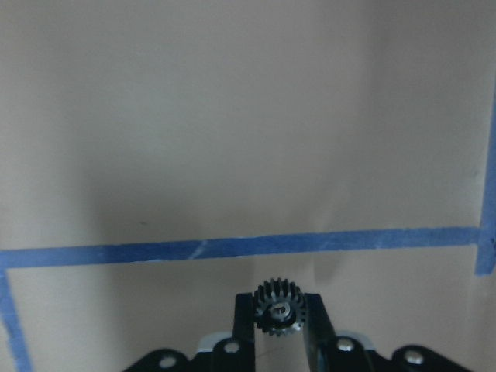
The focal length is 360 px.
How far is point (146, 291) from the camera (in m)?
0.181
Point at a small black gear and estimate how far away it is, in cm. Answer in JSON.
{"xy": [280, 298], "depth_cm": 14.6}
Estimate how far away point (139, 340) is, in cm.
18.9
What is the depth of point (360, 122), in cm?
15.7
